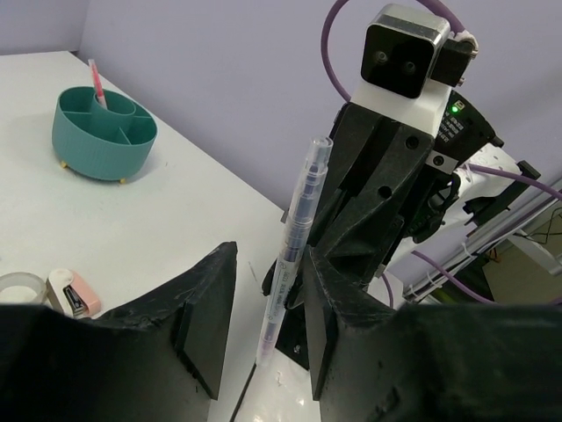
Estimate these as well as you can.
Measure how much further back point (352,301) is relative to point (508,384). (in inches) Roughly is fine. Leave out the unit.
2
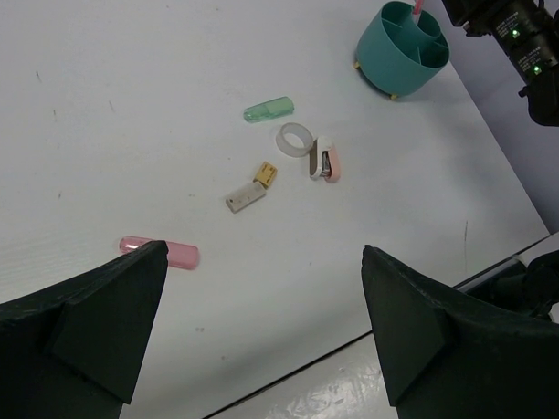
Measure how much further back point (417,214) is relative to point (329,301). (in inches) Roughly is fine. Leave out the unit.
5
